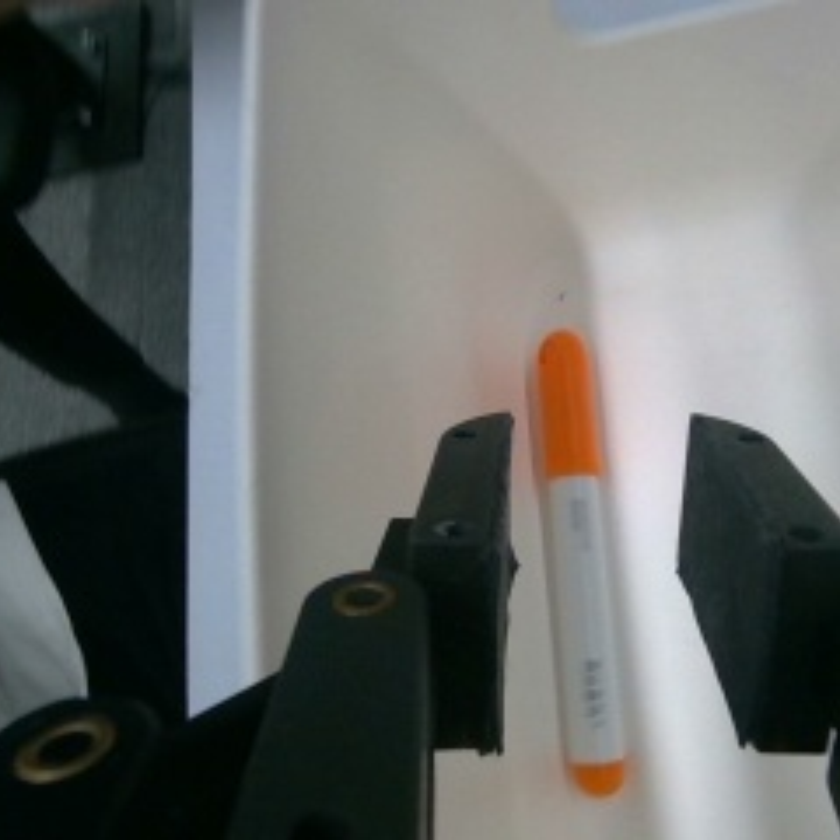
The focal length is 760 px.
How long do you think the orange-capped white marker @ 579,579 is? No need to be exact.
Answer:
5 inches
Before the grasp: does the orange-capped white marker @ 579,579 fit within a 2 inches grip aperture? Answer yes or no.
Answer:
Yes
